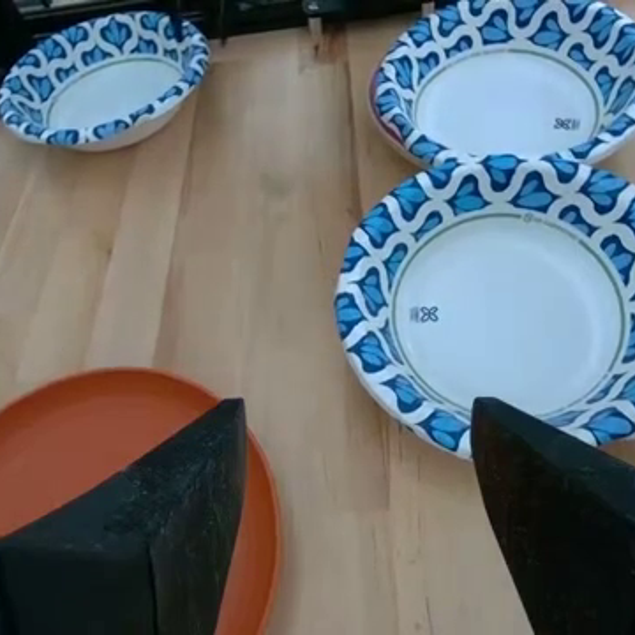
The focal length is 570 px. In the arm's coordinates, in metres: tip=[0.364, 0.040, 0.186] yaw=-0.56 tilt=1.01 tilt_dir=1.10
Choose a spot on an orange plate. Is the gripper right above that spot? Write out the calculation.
Orange plate: pixel (90, 422)
Going straight down, the gripper lands at: (390, 609)
Offset right in the picture ~ -0.161 m
Offset up in the picture ~ 0.097 m
Picture right, in the arm's axes = (cos(yaw), sin(yaw)) = (cos(-0.56), sin(-0.56)) = (0.847, -0.531)
Picture up, in the arm's axes = (-sin(yaw), cos(yaw)) = (0.531, 0.847)
Move = offset right * picture right + offset up * picture up = -0.161 * (0.847, -0.531) + 0.097 * (0.531, 0.847) = (-0.085, 0.168) m
New position = tip + move = (0.364, 0.040) + (-0.085, 0.168) = (0.279, 0.208) m
Length of the move = sqrt((-0.085)**2 + 0.168**2) = 0.188 m
Lined up (within 0.02 m)? 0.188 >= 0.02, so no
